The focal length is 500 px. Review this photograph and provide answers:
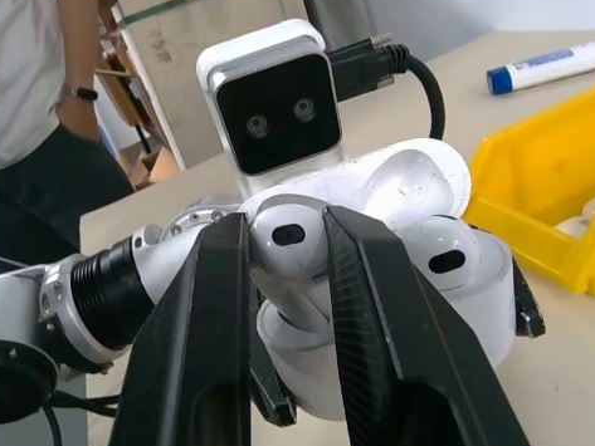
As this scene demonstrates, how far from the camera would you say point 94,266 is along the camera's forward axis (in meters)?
0.259

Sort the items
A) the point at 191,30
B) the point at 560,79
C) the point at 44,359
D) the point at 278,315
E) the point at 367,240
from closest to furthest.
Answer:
the point at 367,240, the point at 278,315, the point at 44,359, the point at 560,79, the point at 191,30

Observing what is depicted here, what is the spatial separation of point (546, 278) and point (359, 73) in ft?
0.715

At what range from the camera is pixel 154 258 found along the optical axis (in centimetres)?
25.2

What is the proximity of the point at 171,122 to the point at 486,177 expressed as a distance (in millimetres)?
802

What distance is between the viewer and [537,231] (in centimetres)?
32.7

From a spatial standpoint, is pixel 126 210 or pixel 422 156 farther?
pixel 126 210

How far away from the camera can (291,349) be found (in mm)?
114

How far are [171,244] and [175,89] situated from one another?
0.831 meters

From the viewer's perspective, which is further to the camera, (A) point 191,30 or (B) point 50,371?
(A) point 191,30

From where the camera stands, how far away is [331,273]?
0.089m

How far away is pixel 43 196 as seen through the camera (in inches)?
34.87

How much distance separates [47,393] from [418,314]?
0.244 m

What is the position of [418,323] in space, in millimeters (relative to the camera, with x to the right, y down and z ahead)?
(15, 13, 66)

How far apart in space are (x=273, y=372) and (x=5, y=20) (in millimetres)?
907

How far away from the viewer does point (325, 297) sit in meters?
0.107

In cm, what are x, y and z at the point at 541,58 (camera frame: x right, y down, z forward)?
(30.7, -20.9, 63.9)

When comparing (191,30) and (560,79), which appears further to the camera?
(191,30)

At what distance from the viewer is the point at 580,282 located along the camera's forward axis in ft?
0.987

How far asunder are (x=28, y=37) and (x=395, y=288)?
941 millimetres

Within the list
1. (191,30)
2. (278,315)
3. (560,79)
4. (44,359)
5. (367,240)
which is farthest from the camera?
(191,30)

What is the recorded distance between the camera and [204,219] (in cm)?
25.0

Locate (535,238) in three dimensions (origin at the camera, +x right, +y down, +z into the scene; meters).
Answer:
(0.152, 0.009, 0.329)
